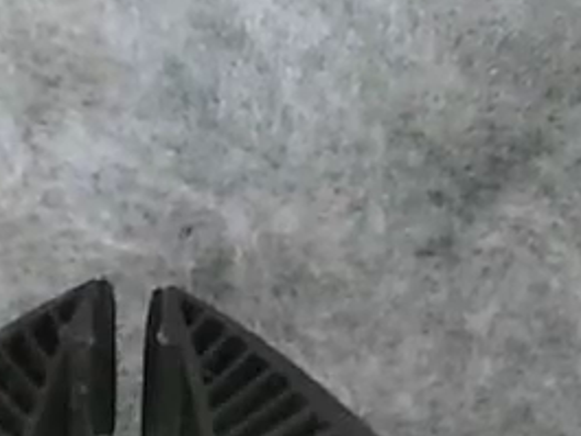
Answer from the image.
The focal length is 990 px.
Seen from the camera, the point at (272, 426) lies at a depth of 11 centimeters.
Measured from the camera, the point at (272, 261) is 14 centimeters away.
Seen from the camera, the point at (446, 47) lies further off than the point at (51, 338) by about 2 centimeters.
The segment joining the point at (446, 47) and the point at (126, 397) has a length of 7 centimeters.
